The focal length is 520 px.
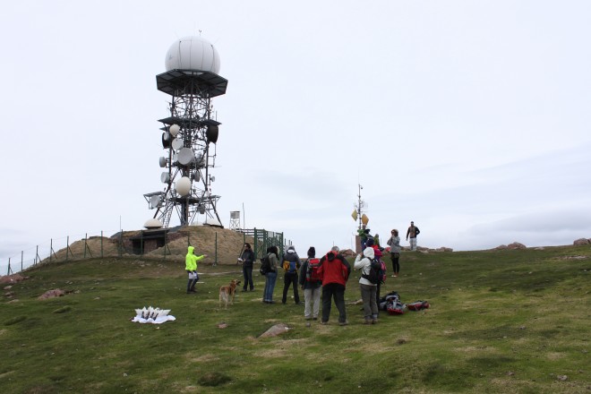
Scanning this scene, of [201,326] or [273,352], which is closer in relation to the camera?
[273,352]

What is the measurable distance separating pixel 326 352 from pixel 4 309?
14.8 m

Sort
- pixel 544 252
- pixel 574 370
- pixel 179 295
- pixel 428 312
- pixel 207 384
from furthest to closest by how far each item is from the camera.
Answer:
pixel 544 252 → pixel 179 295 → pixel 428 312 → pixel 207 384 → pixel 574 370

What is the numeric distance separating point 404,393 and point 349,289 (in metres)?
13.3

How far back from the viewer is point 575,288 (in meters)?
16.1

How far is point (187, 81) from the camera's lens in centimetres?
5878

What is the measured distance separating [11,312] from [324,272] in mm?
12770

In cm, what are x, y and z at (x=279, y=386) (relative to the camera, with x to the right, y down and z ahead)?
(-29, 351, 960)

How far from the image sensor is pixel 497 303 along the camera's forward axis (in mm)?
15367

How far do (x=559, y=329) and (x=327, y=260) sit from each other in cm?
572

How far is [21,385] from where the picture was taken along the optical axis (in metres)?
11.0

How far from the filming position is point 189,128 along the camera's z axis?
5766cm

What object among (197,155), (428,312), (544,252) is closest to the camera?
(428,312)

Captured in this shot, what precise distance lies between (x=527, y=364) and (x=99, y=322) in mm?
12784

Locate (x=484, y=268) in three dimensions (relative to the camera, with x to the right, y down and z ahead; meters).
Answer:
(9.00, 3.38, 24.62)

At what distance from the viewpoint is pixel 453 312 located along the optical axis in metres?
14.7

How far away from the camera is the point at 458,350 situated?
10102 millimetres

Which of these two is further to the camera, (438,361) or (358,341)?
(358,341)

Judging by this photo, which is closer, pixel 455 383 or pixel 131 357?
pixel 455 383

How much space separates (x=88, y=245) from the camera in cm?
4691

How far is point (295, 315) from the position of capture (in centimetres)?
1584

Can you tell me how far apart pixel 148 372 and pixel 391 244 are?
14.8 metres

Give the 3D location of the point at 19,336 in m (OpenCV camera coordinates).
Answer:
(-8.38, 4.22, 15.72)
